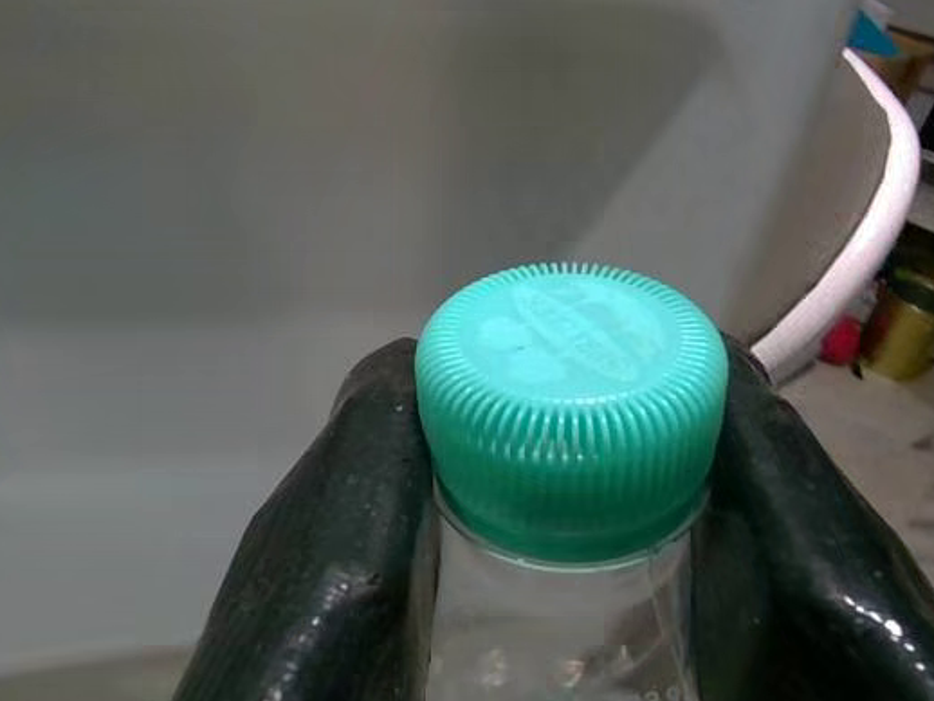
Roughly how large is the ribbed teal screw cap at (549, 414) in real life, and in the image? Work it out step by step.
Physical size ≈ 2.8 cm
Opposite edges: (421, 414), (722, 414)
Apparent size = 722 - 421 = 301 px
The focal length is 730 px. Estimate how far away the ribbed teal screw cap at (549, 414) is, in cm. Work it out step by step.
Depth = focal length · physical size / apparent size = 730 · 2.8 / 301 = 6.8 cm
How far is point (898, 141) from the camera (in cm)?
38.4
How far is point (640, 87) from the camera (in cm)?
17.5
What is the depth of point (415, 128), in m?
0.21
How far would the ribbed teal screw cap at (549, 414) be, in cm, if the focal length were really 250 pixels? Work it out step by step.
Depth = focal length · physical size / apparent size = 250 · 2.8 / 301 = 2.3 cm
